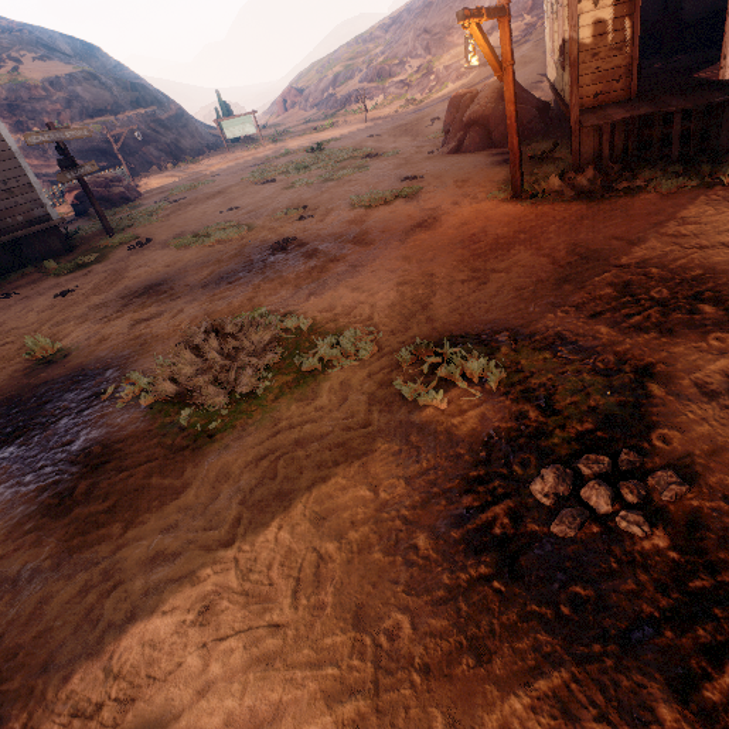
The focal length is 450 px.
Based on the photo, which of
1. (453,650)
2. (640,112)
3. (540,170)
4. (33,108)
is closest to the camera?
(453,650)

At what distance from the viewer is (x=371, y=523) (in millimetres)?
3184

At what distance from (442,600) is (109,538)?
8.51 feet

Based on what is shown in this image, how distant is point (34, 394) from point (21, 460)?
168 centimetres

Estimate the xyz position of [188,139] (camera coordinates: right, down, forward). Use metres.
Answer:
(-13.05, -16.95, 34.12)

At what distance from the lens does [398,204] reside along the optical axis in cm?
1005

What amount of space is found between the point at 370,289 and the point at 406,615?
4.63 metres

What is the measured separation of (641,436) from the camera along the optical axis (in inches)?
124

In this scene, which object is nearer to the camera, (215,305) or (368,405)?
(368,405)

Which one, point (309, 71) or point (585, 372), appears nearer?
point (585, 372)

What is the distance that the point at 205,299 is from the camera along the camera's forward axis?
785 centimetres

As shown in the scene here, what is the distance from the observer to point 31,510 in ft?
13.7

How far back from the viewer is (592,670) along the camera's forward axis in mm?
2166

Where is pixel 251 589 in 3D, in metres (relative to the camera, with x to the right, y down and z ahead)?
(-0.71, 1.44, 3.05)

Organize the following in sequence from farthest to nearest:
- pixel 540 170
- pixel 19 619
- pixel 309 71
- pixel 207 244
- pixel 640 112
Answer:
pixel 309 71 > pixel 207 244 > pixel 540 170 > pixel 640 112 > pixel 19 619

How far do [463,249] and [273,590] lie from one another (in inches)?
215

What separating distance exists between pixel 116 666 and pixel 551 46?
17.9 m

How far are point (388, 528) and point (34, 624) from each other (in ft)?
7.86

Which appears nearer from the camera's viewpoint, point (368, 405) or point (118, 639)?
point (118, 639)

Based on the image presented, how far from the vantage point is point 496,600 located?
8.35ft

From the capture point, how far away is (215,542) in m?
3.42

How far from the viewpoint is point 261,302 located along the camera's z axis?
23.3 feet

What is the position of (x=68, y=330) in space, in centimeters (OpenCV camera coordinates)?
(-497, -60, 803)
